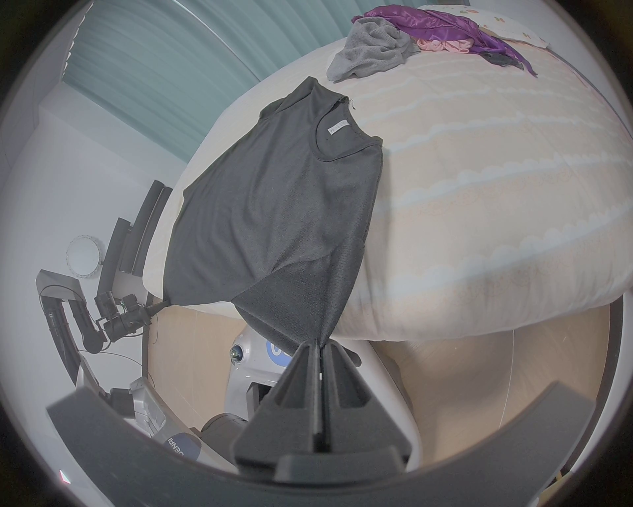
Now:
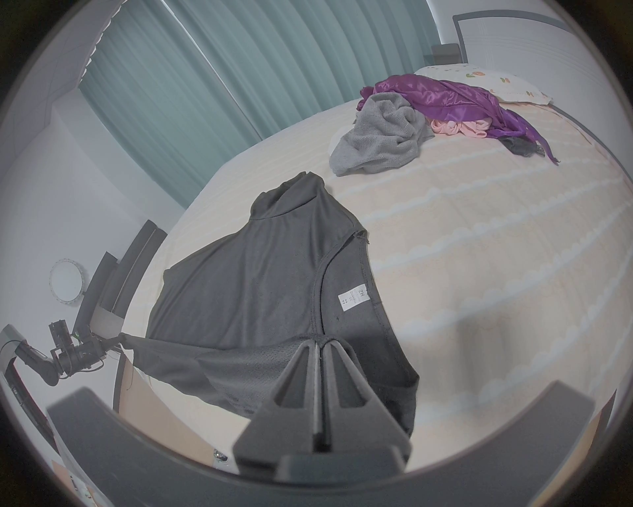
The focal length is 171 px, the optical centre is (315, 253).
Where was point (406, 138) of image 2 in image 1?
[390, 48]
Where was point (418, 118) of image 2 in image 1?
[403, 36]
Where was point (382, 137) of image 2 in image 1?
[367, 47]
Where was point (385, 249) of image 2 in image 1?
[370, 111]
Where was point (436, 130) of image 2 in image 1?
[422, 48]
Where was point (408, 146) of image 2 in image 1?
[392, 53]
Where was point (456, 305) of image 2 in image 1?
[426, 130]
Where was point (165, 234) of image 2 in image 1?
[172, 189]
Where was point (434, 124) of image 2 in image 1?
[420, 42]
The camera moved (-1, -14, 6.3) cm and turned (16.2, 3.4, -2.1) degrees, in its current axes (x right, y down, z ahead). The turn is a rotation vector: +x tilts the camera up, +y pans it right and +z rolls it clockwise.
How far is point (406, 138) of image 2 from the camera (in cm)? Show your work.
In image 1: (390, 48)
Lens distortion: too large to triangulate
Depth by eye ≈ 24.8 cm
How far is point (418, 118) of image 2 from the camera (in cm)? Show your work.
In image 1: (403, 36)
Lens distortion: too large to triangulate
Depth by eye ≈ 25.8 cm
